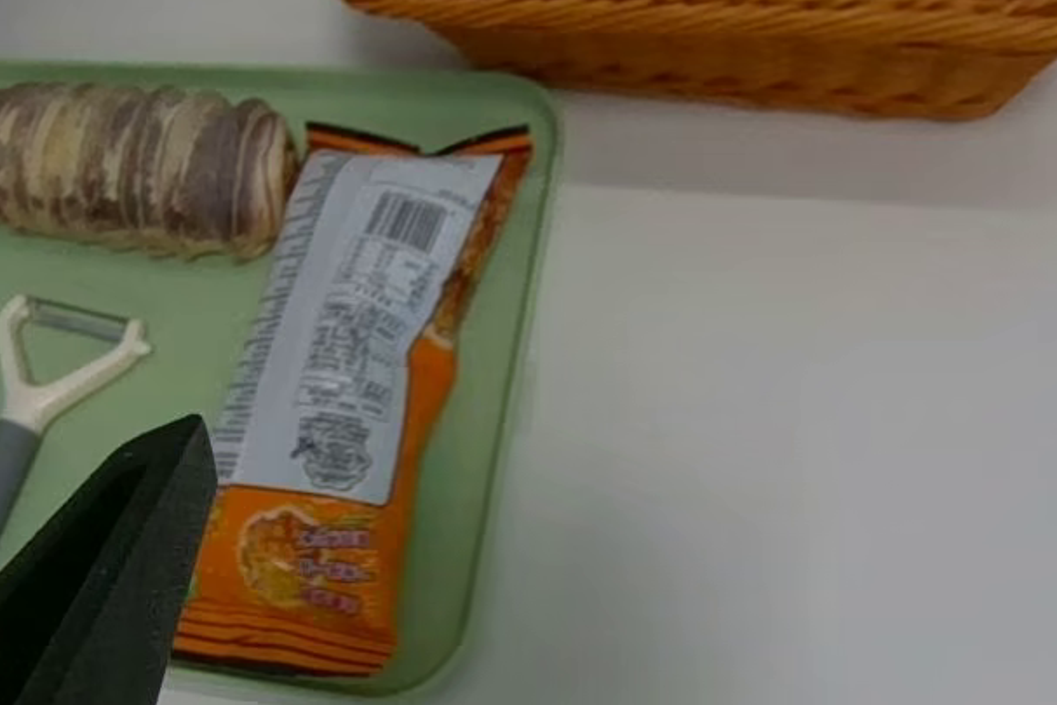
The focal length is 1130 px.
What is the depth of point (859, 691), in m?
0.37
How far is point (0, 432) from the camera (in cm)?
43.4
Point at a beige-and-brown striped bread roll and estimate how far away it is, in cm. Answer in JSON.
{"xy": [107, 164], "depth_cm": 44.3}
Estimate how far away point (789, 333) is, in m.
0.42
